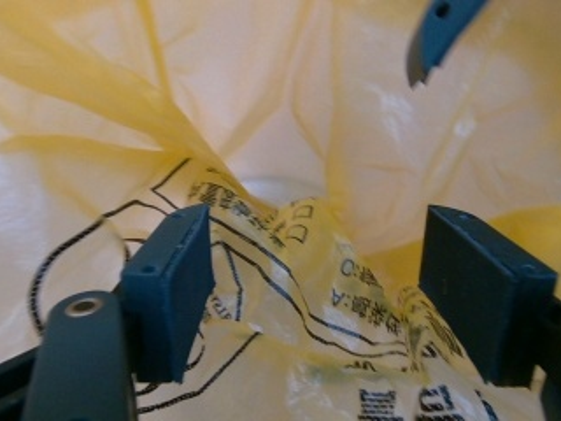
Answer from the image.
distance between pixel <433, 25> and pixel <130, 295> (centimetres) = 7.6
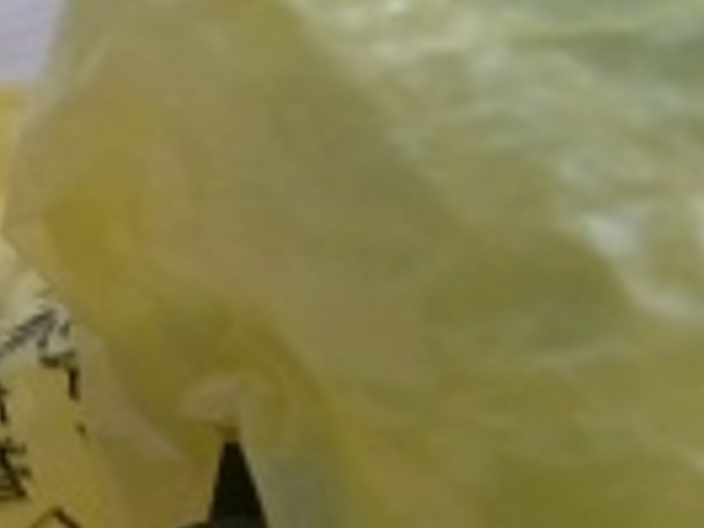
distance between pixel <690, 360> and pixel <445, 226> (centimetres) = 1.6
